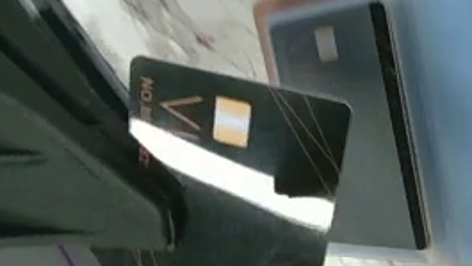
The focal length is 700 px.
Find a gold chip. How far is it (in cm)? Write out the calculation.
Location: (230, 136)
Endpoints: (228, 145), (234, 99)
Size in the image = √((234 − 228)² + (145 − 99)²) = 46 px
Real size ≈ 1.1 cm
Depth = focal length × real size / size in the image = 700 × 1.1 / 46 = 16.7 cm
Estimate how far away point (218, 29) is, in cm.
31.0
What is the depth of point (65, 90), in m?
0.176
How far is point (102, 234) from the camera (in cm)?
18.0
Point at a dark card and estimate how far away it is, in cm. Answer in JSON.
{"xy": [307, 134], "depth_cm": 16.0}
